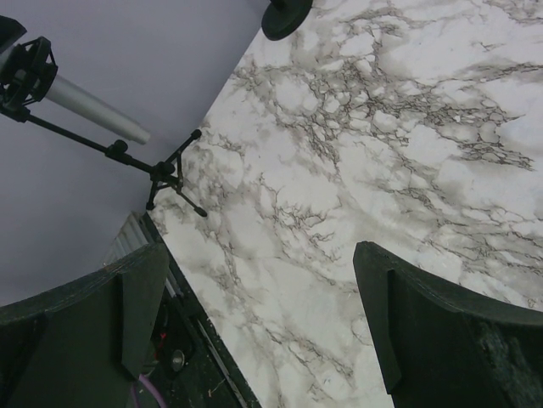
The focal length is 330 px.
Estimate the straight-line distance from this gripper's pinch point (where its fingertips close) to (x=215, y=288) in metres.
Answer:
0.38

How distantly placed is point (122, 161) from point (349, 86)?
1.258 feet

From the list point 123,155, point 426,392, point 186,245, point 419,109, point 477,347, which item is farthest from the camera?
point 186,245

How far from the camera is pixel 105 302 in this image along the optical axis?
0.308 feet

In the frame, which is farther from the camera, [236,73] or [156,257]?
[236,73]

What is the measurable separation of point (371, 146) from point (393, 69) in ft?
0.36

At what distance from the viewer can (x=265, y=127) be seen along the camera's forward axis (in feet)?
1.81

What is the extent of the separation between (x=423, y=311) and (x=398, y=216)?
298mm

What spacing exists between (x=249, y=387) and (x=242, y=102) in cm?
46.6

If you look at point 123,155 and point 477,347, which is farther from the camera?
point 123,155

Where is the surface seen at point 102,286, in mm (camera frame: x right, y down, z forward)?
(-48, 23, 93)

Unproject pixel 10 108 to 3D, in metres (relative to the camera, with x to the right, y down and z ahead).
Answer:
(-0.311, -0.115, 0.389)

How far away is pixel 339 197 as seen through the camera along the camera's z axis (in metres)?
0.42

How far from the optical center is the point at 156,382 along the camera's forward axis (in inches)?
20.56

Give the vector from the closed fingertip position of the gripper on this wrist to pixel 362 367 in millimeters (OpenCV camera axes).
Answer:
(96, 144, 187)

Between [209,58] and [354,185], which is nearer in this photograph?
[354,185]

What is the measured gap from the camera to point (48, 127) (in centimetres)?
48.0

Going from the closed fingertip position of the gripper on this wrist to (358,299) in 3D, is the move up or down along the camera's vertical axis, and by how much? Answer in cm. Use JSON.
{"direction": "down", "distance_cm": 8.2}

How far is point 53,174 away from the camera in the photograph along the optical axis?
626 mm

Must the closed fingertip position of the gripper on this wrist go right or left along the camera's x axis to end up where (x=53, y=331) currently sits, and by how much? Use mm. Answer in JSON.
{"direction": "left", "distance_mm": 42}

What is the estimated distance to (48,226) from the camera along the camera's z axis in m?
0.67

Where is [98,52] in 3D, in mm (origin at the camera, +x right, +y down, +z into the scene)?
(-303, -266, 571)

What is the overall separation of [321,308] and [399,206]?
0.14m

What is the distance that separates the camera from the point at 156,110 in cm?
67.4

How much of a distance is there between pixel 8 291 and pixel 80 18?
55.6cm

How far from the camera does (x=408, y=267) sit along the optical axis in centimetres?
10.5

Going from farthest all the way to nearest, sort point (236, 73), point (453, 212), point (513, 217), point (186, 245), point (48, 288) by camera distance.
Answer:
point (48, 288), point (236, 73), point (186, 245), point (453, 212), point (513, 217)
